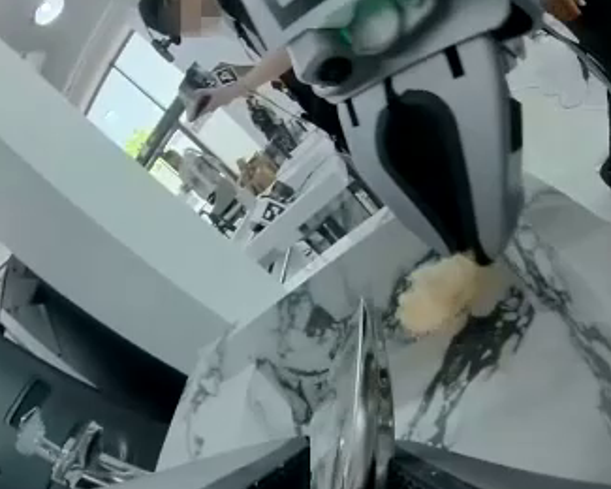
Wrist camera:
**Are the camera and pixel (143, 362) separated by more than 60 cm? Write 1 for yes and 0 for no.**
1

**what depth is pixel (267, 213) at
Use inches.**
31.0

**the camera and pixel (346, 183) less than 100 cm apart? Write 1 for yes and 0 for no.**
1

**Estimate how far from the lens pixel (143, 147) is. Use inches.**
192.9

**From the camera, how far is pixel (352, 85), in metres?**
0.140

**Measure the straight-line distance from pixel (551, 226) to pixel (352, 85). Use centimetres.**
12.6

